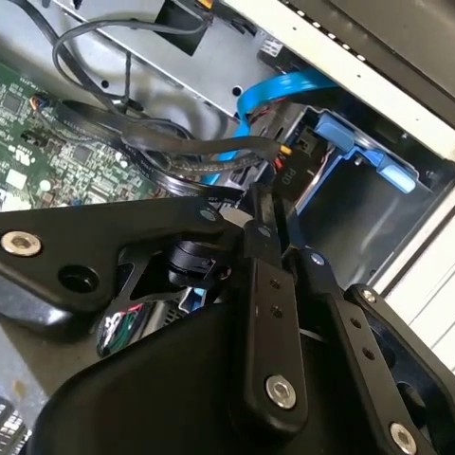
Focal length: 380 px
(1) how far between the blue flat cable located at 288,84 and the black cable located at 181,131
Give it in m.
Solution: Roughly 0.159m in a straight line.
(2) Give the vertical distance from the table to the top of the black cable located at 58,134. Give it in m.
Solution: Its top is 0.017m up.
